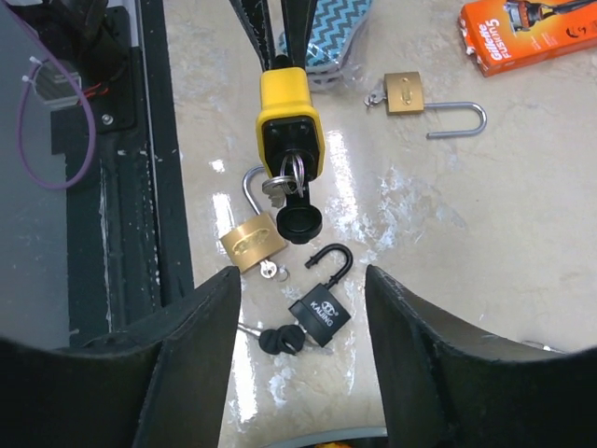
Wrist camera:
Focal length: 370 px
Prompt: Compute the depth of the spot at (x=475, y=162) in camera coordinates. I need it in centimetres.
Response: 46.1 cm

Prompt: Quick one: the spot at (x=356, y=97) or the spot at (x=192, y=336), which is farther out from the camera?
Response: The spot at (x=356, y=97)

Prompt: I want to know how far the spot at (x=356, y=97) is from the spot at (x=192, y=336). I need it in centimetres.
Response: 46.1 cm

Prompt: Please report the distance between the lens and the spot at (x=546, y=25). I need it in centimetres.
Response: 47.7 cm

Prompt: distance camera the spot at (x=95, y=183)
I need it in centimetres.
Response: 47.1 cm

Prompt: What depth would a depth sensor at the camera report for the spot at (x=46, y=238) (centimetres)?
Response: 45.6 cm

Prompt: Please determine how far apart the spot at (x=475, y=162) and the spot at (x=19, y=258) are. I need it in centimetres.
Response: 58.4 cm

